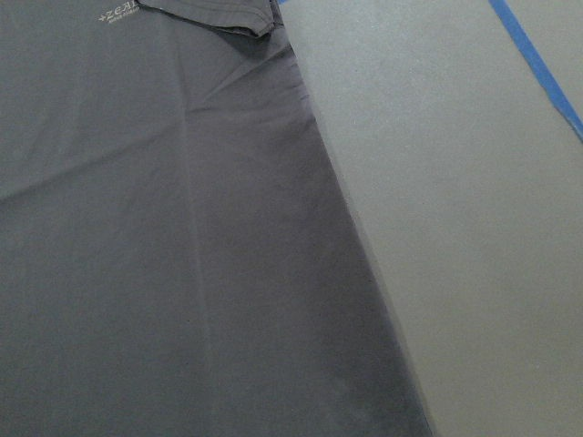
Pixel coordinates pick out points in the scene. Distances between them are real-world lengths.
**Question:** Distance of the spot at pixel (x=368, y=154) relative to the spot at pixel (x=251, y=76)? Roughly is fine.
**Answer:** 13cm

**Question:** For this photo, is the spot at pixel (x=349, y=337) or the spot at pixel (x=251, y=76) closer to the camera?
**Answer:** the spot at pixel (x=349, y=337)

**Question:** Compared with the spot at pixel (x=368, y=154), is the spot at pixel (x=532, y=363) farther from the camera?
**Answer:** no

